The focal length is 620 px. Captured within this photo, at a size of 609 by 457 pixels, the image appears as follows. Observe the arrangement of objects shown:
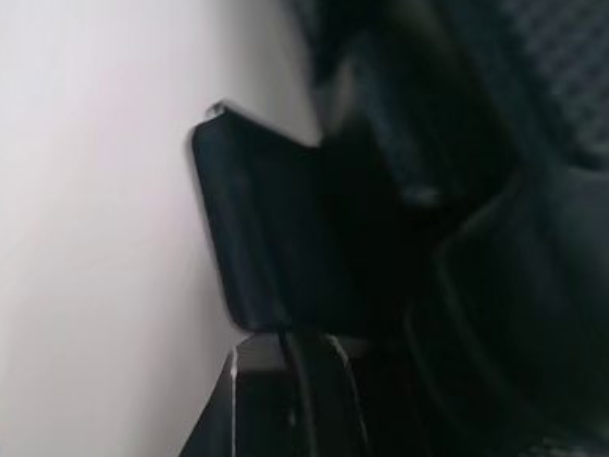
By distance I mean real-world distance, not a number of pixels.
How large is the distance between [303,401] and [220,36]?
104 mm

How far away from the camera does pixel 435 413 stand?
67mm

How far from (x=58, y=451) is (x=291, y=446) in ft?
0.222

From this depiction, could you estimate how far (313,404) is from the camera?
0.066 m

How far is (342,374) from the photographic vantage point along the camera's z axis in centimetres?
7.1

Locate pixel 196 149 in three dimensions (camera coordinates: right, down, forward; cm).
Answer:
(-2.1, -1.5, 11.8)

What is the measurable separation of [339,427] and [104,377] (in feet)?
0.215

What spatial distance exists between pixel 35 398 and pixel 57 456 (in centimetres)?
1.2

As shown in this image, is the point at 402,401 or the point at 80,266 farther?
the point at 80,266

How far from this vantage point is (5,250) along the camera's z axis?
130 mm

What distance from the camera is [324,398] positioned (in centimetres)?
6.7

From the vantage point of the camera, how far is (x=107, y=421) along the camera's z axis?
110 mm

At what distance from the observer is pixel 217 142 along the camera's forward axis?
10.3 centimetres

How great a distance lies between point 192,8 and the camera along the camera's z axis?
15.2 cm

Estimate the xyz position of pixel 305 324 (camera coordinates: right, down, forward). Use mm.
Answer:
(0, 13, 80)

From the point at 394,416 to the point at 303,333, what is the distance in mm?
17

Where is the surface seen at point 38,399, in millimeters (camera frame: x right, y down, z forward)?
(-51, 33, 114)

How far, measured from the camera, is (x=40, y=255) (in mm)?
128
